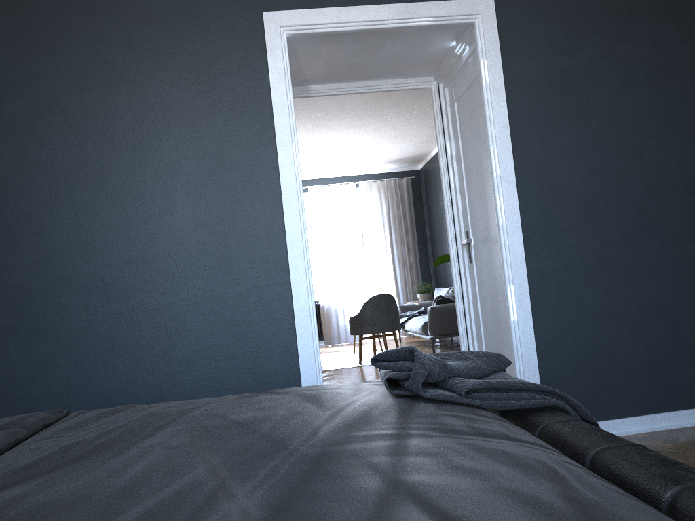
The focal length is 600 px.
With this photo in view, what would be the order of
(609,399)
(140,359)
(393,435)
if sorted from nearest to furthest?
(393,435) → (140,359) → (609,399)

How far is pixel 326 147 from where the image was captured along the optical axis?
28.7ft

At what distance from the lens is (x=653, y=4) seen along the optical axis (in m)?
3.18

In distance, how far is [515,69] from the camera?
10.1 ft

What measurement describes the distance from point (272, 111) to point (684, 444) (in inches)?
98.3

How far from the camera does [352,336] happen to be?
1038 cm

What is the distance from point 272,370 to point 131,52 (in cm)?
168

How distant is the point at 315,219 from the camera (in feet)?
34.4

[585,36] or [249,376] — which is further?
[585,36]

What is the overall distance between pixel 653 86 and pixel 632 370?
1.48 m

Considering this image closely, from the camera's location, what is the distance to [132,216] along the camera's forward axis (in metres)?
2.87

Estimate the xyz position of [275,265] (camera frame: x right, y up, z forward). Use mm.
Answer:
(-351, 22, 2926)

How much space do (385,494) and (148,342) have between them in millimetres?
2339

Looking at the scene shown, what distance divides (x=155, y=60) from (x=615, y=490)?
9.28ft

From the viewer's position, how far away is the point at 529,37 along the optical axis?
3.10 meters

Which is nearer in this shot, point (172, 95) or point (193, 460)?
point (193, 460)

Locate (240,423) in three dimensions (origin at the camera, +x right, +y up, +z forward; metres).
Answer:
(-0.21, -0.31, 1.20)

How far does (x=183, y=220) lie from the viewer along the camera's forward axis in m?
2.90

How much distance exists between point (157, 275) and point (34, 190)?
0.70 metres

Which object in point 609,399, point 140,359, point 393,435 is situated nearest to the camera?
point 393,435

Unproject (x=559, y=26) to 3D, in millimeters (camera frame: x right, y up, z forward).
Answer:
(1101, 1267, 3123)

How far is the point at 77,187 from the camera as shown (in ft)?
9.38

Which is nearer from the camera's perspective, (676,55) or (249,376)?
(249,376)
